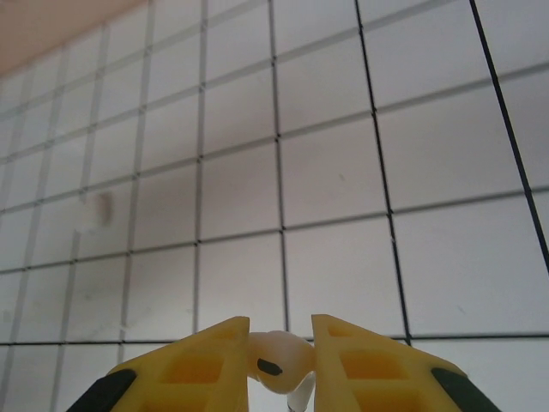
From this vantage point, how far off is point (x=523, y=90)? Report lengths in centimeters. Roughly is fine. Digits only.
27

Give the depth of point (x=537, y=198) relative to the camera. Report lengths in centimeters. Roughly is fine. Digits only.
25

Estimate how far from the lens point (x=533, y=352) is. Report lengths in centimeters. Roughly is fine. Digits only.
22

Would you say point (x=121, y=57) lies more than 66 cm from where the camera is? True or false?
false

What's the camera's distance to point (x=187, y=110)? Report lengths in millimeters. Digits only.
425

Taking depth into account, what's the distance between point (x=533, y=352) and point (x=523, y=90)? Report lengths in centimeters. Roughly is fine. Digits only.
20

